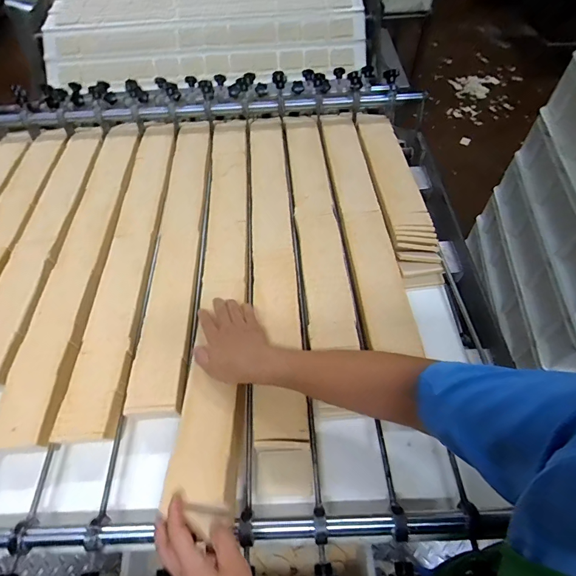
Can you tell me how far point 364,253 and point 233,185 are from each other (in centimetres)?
32.0

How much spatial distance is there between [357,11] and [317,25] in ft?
0.440

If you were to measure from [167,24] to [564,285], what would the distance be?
57.15 inches

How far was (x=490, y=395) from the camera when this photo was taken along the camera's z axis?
0.315 metres

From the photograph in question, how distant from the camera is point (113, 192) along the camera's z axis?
2.481ft

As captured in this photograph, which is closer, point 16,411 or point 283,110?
point 16,411

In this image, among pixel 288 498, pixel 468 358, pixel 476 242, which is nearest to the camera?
pixel 288 498

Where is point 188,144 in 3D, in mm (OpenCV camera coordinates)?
(-233, -338, 831)

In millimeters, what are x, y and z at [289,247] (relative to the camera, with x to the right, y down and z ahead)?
(3, -74, 647)

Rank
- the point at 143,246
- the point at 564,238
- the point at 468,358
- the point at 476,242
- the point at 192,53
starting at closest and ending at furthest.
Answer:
the point at 468,358 < the point at 143,246 < the point at 564,238 < the point at 192,53 < the point at 476,242

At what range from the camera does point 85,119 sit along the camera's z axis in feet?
2.861

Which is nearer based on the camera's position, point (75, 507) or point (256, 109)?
point (75, 507)

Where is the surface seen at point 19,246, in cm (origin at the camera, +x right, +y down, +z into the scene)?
(-52.8, -8.2, 69.4)

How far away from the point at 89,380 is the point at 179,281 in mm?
207

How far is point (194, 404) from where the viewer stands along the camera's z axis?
19.68 inches

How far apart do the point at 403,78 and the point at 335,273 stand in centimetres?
100.2

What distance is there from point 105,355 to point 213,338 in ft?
0.600

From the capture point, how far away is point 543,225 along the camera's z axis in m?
0.923

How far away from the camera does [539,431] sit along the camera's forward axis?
0.276 meters

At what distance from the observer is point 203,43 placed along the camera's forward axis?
3.879 feet

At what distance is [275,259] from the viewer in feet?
2.093

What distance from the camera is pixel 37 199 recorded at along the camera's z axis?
29.68 inches

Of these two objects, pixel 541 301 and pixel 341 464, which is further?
pixel 541 301
